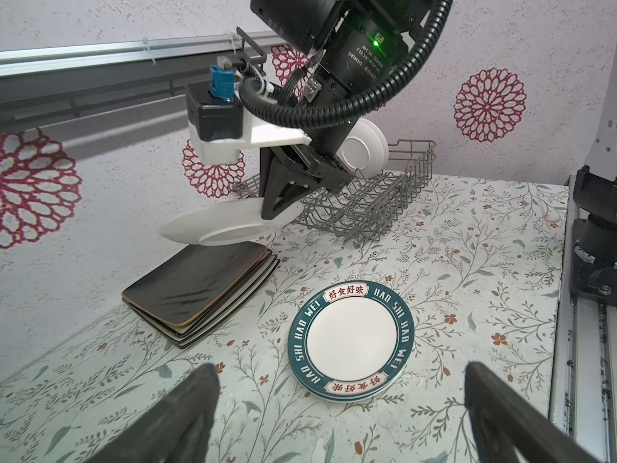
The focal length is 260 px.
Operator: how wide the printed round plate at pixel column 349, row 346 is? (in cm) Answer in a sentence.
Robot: Edge to edge, the printed round plate at pixel column 349, row 346 spans 17.7 cm.
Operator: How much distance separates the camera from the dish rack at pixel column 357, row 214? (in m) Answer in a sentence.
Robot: The camera is separated from the dish rack at pixel column 357, row 214 by 0.612 m.
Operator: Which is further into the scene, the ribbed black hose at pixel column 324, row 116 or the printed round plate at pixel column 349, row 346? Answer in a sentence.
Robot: Between the ribbed black hose at pixel column 324, row 116 and the printed round plate at pixel column 349, row 346, the object deeper in the scene is the printed round plate.
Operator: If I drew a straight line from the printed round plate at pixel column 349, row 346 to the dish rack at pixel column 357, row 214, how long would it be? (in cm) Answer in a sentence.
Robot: A straight line from the printed round plate at pixel column 349, row 346 to the dish rack at pixel column 357, row 214 would be 31.0 cm long.
